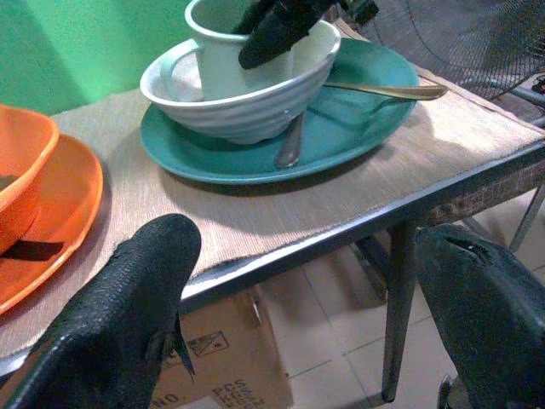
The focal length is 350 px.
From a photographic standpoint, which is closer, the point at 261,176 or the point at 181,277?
the point at 181,277

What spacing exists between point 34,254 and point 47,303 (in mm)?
45

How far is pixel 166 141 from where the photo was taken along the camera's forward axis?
0.269 meters

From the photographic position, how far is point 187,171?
0.750 feet

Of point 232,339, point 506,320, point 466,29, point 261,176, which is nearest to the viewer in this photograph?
point 506,320

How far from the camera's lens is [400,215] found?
0.225 metres

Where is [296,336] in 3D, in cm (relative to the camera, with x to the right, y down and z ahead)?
(4.9, 31.6, 82.6)

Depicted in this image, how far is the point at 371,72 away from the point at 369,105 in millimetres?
38

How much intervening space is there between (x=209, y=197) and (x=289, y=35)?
12.0 cm

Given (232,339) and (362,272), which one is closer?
(232,339)

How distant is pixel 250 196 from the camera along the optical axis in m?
0.245

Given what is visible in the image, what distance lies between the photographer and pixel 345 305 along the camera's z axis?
33.51 inches

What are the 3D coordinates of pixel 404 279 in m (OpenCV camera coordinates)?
(0.152, 0.089, 0.411)

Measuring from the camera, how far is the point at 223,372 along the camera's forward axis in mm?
558

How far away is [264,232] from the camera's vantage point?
22.3 cm

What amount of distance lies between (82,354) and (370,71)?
30.5 cm

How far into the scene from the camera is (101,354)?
56 millimetres

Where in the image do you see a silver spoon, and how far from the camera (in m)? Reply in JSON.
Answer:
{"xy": [290, 146], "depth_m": 0.260}
